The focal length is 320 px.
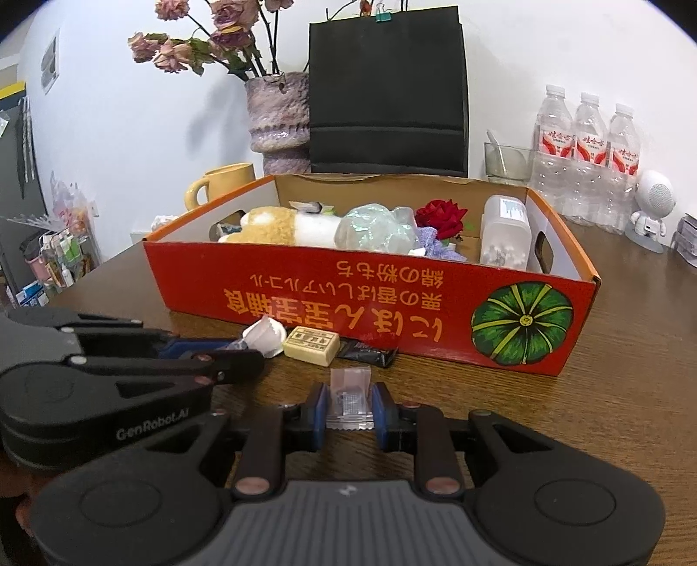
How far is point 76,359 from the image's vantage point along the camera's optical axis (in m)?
0.090

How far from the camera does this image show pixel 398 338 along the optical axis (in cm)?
19.7

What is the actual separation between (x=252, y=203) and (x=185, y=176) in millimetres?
624

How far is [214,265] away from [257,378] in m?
0.084

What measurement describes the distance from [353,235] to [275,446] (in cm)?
17.5

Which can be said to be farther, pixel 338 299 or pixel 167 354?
pixel 338 299

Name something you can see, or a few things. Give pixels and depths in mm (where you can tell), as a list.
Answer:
- black bag (388, 87): 391 mm
- clear tub (505, 236)
- glass (508, 160)

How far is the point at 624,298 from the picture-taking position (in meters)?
0.244

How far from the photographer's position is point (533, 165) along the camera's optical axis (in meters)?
0.415

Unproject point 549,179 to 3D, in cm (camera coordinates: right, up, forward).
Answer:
(31.9, 21.5, 41.5)

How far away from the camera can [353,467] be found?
0.467 ft

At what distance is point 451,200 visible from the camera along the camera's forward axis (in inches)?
12.25

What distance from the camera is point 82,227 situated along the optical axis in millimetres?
1228

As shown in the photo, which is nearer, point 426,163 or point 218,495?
point 218,495

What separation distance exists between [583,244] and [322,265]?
0.389 metres

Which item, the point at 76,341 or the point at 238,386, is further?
the point at 238,386

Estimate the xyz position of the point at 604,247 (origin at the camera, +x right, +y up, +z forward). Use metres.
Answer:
(0.364, 0.095, 0.351)

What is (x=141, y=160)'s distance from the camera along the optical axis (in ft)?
2.769
